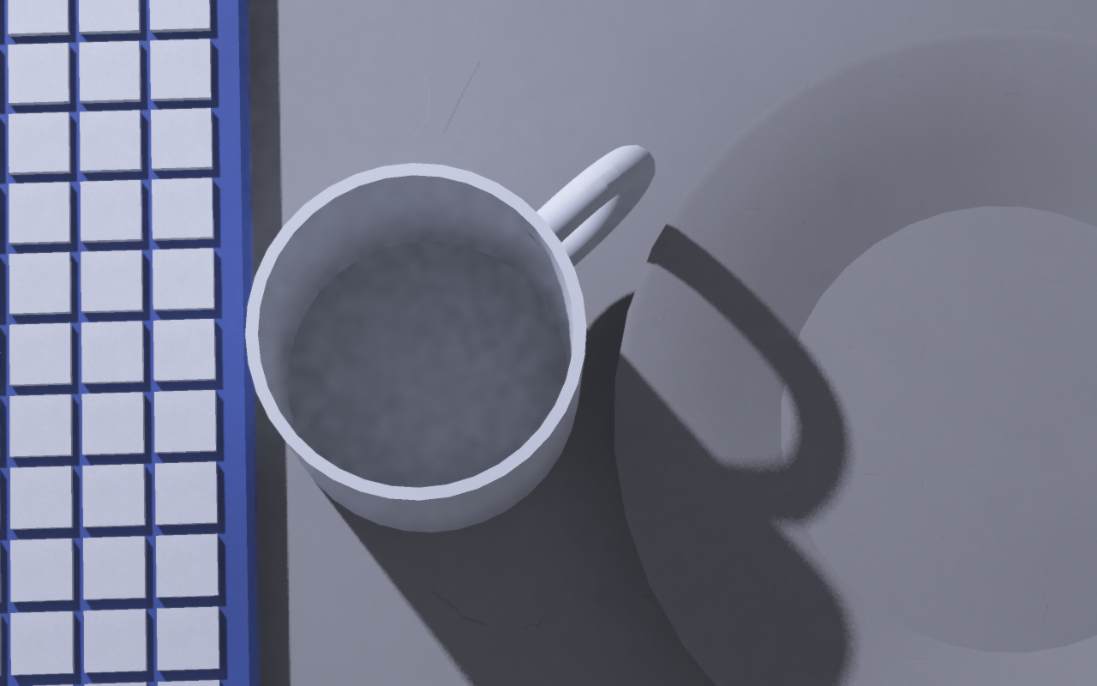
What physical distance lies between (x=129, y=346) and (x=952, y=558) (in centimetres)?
22.5

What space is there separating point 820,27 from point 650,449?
12.9 cm

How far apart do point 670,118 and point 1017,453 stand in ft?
0.428

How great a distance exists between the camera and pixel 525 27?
31.84 inches

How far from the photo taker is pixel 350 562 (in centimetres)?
78.7

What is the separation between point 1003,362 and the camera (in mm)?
792

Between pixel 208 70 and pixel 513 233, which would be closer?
pixel 513 233

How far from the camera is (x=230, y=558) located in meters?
0.773

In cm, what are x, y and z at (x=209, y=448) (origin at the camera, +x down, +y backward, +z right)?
(2.8, -77.4, -8.9)

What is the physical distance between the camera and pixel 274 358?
2.458 ft

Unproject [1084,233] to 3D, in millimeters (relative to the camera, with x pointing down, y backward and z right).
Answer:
(-30, -797, 145)

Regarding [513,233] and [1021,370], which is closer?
[513,233]

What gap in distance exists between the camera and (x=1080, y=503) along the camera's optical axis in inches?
30.97

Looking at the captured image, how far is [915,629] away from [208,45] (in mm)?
245

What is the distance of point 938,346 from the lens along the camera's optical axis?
0.793 m

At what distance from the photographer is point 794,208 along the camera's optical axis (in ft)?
2.591
